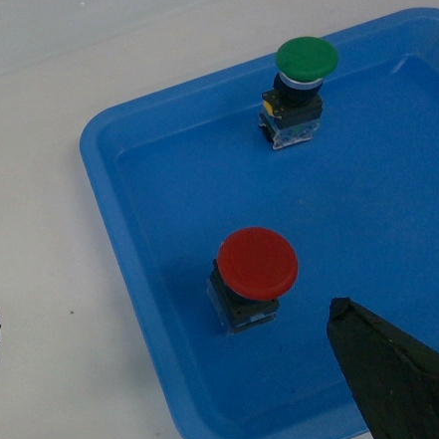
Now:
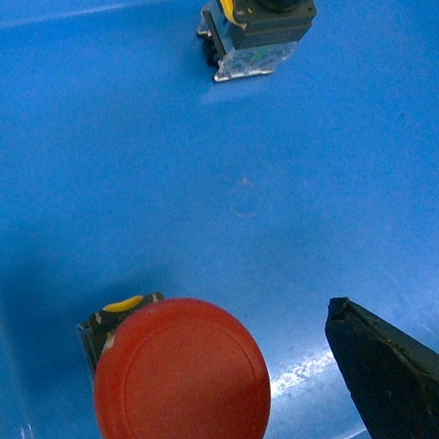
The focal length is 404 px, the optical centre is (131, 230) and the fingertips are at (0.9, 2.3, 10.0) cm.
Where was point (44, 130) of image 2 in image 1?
[178, 190]
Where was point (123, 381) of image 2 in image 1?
[231, 255]
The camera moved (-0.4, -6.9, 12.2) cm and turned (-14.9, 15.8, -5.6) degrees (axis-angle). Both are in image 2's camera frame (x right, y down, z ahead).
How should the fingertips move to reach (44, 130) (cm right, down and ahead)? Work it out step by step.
In image 1: (178, 190)
Lens distortion: small
Corrected for the turn = (178, 190) rotated by (14.9, -15.8, 5.6) degrees = (74, 77)
Shift in y = 77 - 130 = -53 px
Pixels from centre = 77 - 230 = -153 px
Depth = (focal length × move down - pixels from centre × move ahead) / shift = (404 × (-6.9) - (-153) × 12.2) / (-53) = (-2787.6 - (-1866.6)) / (-53) = -921 / (-53) = 17.4 cm
Right of the camera = (x - centre x) × depth / focal length = (44 - 131) × 17.4 / 404 = -3.7 cm
Down from the camera = (y - centre y) × depth / focal length = (130 - 230) × 17.4 / 404 = -4.3 cm
From the fingertips = (right, down, depth) - fingertips = (-3.7, -4.3, 17.4) - (0.9, 2.3, 10.0) = (-4.6, -6.6, 7.4) cm
Is that point where the fingertips would close? no
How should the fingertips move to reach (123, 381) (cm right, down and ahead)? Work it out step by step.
In image 1: (231, 255)
Lens distortion: small
Corrected for the turn = (231, 255) rotated by (14.9, -15.8, 5.6) degrees = (120, 153)
Shift in y = 153 - 381 = -228 px
Pixels from centre = 153 - 230 = -77 px
Depth = (focal length × move down - pixels from centre × move ahead) / shift = (404 × (-6.9) - (-77) × 12.2) / (-228) = (-2787.6 - (-939.4)) / (-228) = -1848.2 / (-228) = 8.1 cm
Right of the camera = (x - centre x) × depth / focal length = (123 - 131) × 8.1 / 404 = -0.2 cm
Down from the camera = (y - centre y) × depth / focal length = (381 - 230) × 8.1 / 404 = 3.0 cm
From the fingertips = (right, down, depth) - fingertips = (-0.2, 3.0, 8.1) - (0.9, 2.3, 10.0) = (-1.1, 0.7, -1.9) cm
Is that point where the fingertips would close? yes
